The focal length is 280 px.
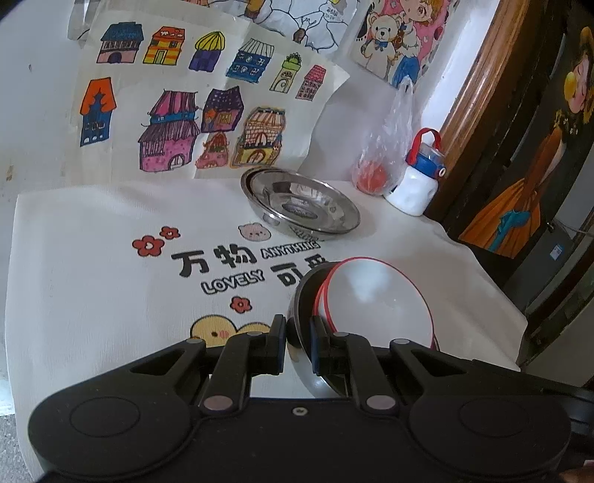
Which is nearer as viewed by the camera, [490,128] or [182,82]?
[182,82]

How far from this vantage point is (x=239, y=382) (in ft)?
0.22

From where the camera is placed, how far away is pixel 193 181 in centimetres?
36.2

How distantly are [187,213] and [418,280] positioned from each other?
1.103ft

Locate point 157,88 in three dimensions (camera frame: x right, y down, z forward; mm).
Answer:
(-166, -196, 249)

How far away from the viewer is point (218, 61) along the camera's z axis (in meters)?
0.27

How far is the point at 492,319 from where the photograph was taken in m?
0.39

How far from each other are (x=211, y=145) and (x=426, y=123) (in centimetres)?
56.1

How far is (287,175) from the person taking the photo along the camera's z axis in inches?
16.76

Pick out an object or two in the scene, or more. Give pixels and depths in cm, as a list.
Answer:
- printed white cloth (93, 268): 19.5 cm
- steel bowl (301, 342): 14.6 cm

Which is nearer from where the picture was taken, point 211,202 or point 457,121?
point 211,202

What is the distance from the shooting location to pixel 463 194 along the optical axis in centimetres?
78.2

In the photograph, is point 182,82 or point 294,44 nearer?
point 182,82

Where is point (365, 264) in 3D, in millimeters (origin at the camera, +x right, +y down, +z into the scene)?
(47, 6, 195)

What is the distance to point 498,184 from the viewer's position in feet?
2.54

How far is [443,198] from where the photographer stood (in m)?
0.70

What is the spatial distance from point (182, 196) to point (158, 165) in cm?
6.2

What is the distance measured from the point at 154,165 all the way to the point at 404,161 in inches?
17.63
